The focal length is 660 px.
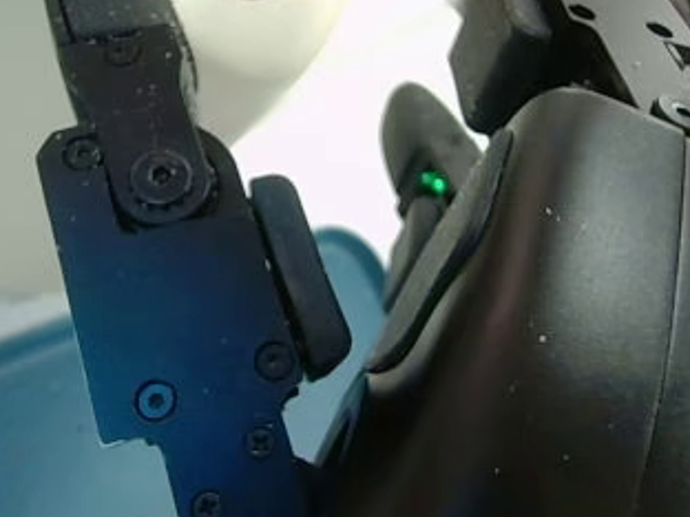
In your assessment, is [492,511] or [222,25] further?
[222,25]

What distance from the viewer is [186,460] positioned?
0.068 m

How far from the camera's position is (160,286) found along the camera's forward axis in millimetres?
71

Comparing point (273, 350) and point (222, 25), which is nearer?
point (273, 350)

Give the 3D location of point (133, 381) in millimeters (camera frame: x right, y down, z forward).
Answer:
(-22, 13, 69)

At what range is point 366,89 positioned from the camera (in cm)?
38.0

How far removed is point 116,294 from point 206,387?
14 mm

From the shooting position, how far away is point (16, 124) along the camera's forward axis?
0.510 feet

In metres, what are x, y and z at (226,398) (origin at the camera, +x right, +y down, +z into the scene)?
(-0.012, 0.015, 0.069)

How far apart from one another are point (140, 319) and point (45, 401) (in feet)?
0.560

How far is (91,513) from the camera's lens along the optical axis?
0.215 metres

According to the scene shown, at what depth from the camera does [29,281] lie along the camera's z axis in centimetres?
21.3

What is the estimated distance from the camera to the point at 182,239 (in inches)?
2.87

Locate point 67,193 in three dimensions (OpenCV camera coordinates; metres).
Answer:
(-0.031, -0.007, 0.073)

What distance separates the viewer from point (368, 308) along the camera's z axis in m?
0.325

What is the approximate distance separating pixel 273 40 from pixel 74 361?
142 mm

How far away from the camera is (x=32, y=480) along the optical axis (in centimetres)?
20.7

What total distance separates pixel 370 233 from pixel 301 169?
0.048m

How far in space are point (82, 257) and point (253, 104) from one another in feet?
0.279
